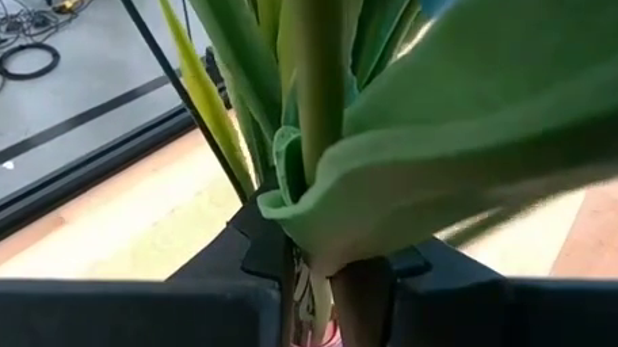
Seen from the hand camera, aiming at the gathered green stems at (316,182) calls for a shift up.
